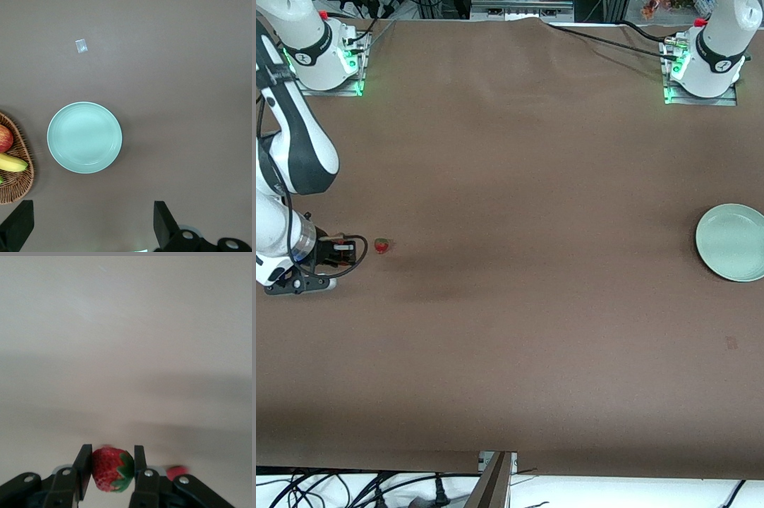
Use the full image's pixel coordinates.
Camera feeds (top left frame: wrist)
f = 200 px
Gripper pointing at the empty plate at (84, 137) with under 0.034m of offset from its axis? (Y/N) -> N.
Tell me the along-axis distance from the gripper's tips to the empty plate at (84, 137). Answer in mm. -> Roughly 393mm.
